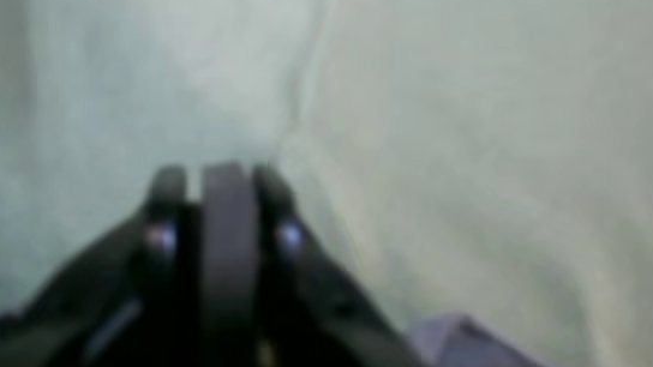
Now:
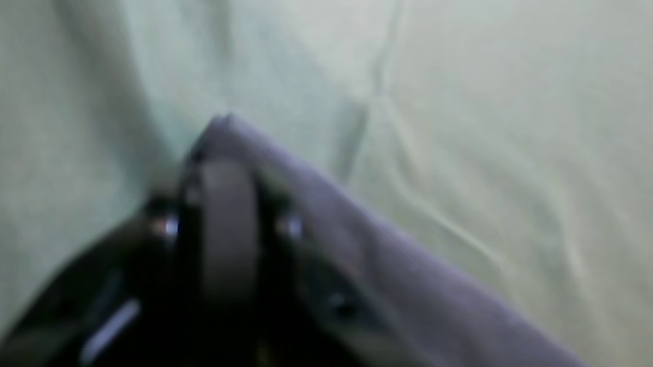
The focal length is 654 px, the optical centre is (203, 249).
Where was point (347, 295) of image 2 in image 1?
on the gripper
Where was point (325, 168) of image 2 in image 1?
hidden
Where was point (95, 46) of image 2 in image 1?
out of view
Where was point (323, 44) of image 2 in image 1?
[198, 50]
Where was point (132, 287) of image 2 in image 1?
on the gripper
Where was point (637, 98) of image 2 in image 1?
out of view
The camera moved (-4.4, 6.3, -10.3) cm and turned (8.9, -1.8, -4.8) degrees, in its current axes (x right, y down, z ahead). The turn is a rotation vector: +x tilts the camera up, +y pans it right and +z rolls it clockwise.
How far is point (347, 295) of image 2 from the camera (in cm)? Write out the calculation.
In image 1: it moves with the camera, so can't triangulate
Depth ≈ 9.4 cm
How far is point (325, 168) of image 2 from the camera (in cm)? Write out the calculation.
In image 1: hidden, so can't triangulate
Depth ≈ 25.6 cm
